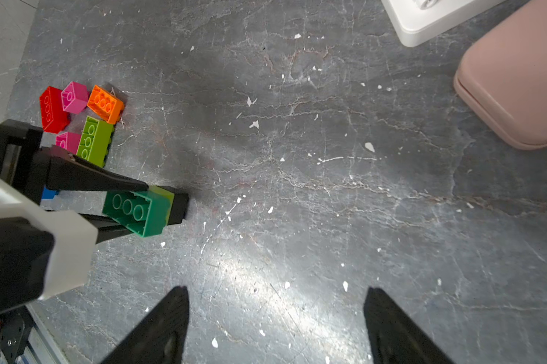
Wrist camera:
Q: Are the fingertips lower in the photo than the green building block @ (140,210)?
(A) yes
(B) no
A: A
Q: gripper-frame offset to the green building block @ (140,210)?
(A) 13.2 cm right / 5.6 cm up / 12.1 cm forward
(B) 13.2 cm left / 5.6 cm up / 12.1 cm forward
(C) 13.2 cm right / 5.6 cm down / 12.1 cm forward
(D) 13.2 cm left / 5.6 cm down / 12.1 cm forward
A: D
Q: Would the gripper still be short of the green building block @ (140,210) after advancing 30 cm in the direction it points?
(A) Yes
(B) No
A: B
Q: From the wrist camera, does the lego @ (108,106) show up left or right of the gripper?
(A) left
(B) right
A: A
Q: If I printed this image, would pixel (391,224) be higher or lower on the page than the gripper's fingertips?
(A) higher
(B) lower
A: A
